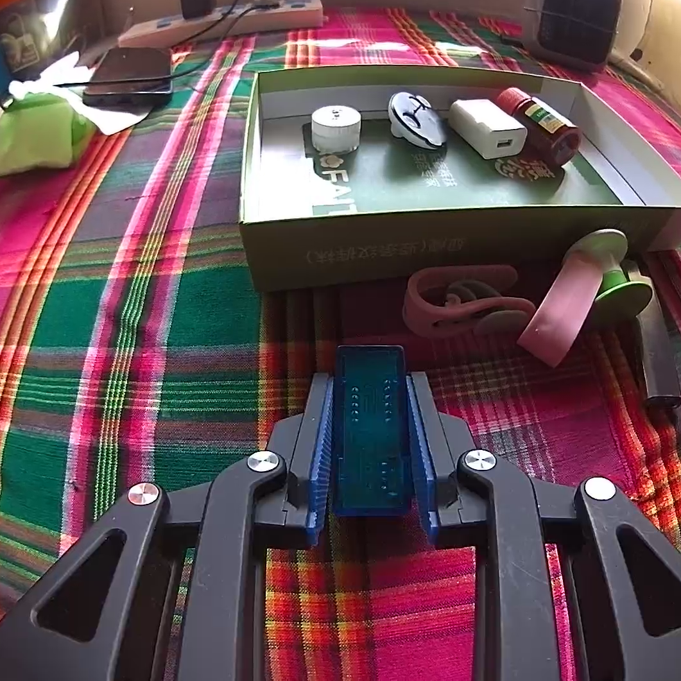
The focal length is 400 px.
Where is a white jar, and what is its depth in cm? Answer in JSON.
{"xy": [336, 128], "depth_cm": 19.6}
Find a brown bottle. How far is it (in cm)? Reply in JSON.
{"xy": [545, 126], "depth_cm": 20.2}
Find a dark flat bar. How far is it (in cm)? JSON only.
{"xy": [659, 348], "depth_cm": 13.2}
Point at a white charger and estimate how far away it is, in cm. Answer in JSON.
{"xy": [487, 128], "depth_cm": 20.3}
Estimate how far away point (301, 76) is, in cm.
21.7
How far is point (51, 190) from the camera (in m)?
0.192
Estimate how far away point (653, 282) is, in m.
0.168
